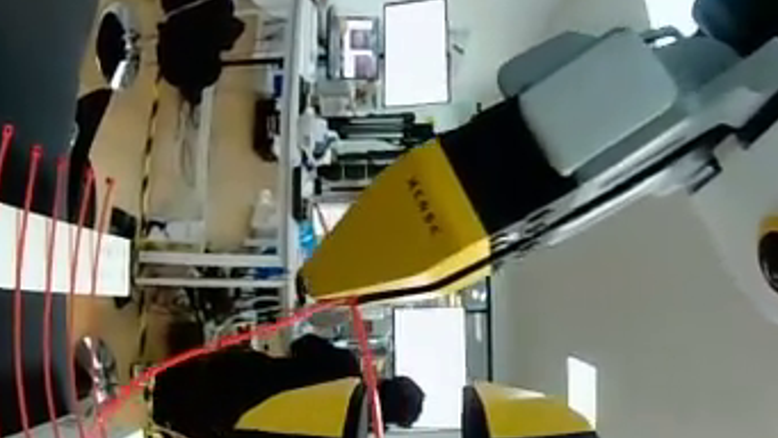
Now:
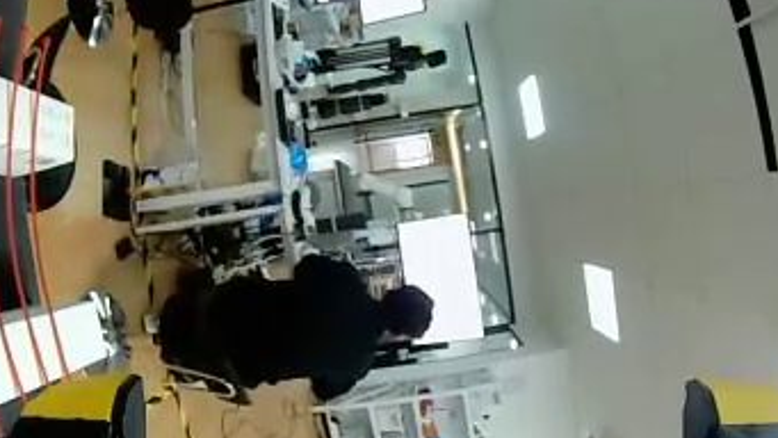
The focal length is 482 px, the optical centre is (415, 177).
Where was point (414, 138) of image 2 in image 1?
hidden
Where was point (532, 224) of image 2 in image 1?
[522, 314]
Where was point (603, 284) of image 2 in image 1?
[586, 379]
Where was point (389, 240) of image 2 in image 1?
[381, 318]
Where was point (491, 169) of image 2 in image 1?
hidden
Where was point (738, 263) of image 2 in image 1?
[722, 378]
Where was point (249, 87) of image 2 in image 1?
[260, 143]
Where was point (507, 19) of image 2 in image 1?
hidden
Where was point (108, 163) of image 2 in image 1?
[117, 210]
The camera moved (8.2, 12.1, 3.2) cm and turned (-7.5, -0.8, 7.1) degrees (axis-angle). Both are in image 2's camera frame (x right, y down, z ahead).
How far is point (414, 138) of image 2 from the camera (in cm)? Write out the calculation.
Same point in image 1: hidden, so can't triangulate
Estimated depth ~ 553.6 cm
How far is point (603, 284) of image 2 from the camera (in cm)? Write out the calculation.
Same point in image 1: (586, 379)
Lens distortion: too large to triangulate
Estimated depth ~ 355.6 cm
